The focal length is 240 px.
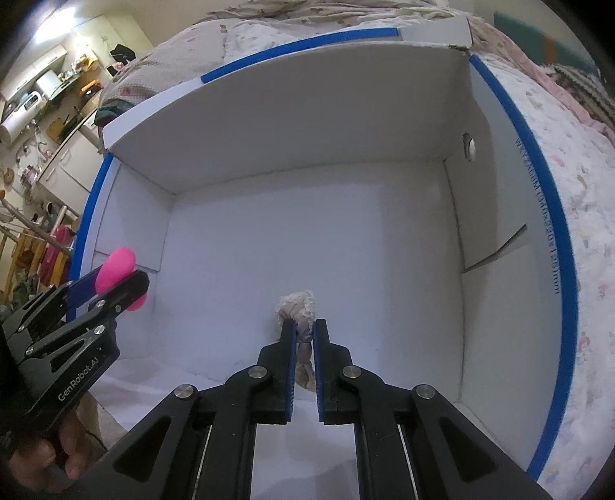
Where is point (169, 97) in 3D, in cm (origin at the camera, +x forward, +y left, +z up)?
(24.0, 20.3, 25.2)

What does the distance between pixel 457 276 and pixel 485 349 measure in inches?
2.56

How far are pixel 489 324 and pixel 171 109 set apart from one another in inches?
10.89

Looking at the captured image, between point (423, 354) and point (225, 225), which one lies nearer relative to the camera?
point (423, 354)

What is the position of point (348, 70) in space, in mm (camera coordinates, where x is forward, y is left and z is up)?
(111, -27, 125)

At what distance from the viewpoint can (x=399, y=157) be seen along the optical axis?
0.620 ft

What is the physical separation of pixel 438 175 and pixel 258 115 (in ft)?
0.533

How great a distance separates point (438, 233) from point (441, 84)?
0.385 ft

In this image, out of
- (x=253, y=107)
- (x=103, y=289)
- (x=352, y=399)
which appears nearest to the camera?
(x=352, y=399)

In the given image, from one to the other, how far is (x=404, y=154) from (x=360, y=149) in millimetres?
41

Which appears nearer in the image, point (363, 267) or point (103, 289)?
point (103, 289)

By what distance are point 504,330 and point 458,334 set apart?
0.202 feet

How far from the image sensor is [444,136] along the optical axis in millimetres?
150

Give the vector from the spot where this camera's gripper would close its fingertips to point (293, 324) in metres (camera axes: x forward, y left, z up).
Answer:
(-0.015, 0.007, 0.008)

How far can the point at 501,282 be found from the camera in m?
0.100

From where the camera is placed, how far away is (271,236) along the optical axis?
0.215 metres

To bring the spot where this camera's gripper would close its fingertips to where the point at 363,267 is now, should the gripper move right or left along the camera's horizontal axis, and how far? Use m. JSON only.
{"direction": "right", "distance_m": 0.044}

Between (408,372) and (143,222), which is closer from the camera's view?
(408,372)

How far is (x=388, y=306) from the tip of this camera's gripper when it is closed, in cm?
7.5

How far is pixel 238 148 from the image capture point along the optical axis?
0.638ft

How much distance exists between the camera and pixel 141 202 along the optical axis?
0.732 ft

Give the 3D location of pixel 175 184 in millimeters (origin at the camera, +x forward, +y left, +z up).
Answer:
(250, 162, 102)

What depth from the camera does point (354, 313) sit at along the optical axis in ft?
0.584

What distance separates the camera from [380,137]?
16.9 cm

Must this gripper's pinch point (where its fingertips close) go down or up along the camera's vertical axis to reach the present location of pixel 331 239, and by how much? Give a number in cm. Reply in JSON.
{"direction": "up", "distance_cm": 6.0}

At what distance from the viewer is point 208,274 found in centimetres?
22.8

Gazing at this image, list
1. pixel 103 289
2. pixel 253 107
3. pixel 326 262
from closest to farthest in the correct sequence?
pixel 103 289, pixel 253 107, pixel 326 262
